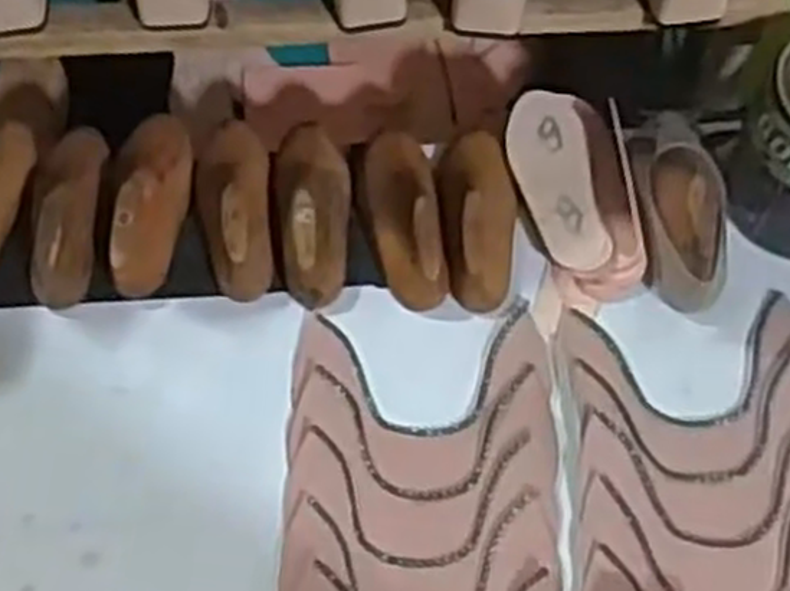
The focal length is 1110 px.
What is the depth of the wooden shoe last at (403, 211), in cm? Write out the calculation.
Edges: (385, 131), (423, 312)
Actual span ≈ 12.4 cm
Span in the image = √((423 − 385)² + (312 − 131)²) = 185 px
Distance from the camera = focal length × actual span / span in the image = 1110 × 12.4 / 185 = 74.4 cm
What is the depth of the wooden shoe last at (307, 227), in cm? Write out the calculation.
Edges: (311, 123), (311, 309)
Actual span ≈ 12.6 cm
Span in the image = 309 − 123 = 186 px
Distance from the camera = focal length × actual span / span in the image = 1110 × 12.6 / 186 = 75.2 cm
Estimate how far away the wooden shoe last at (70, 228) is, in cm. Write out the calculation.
Edges: (78, 127), (51, 307)
Actual span ≈ 12.5 cm
Span in the image = √((78 − 51)² + (307 − 127)²) = 182 px
Distance from the camera = focal length × actual span / span in the image = 1110 × 12.5 / 182 = 76.2 cm
